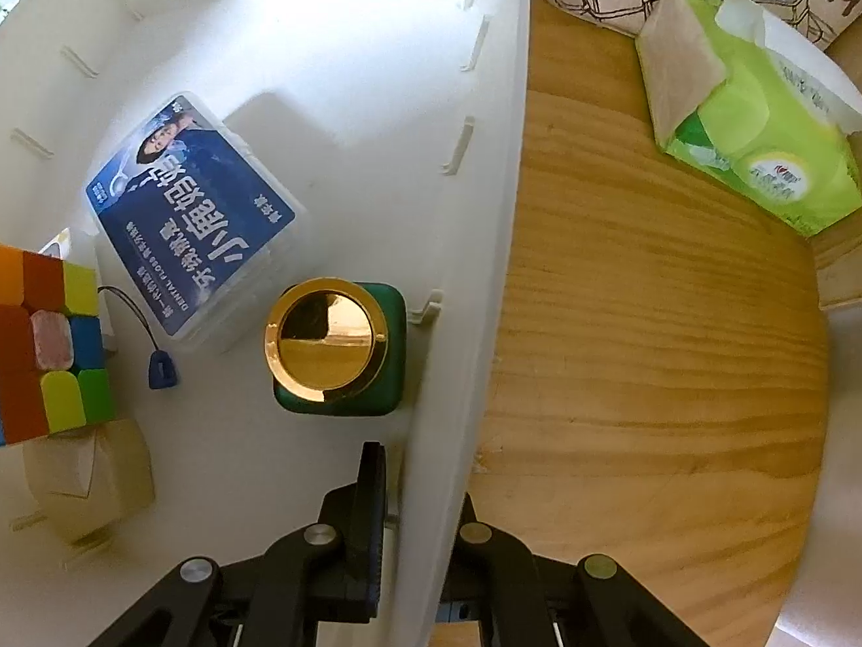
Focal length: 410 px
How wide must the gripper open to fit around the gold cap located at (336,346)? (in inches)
1.3 in
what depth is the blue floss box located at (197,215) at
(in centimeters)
11.0 cm
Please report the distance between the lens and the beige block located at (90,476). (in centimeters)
10.9 cm
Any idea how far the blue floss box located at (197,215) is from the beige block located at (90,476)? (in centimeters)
9.9 cm
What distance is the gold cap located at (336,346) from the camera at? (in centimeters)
10.6 cm
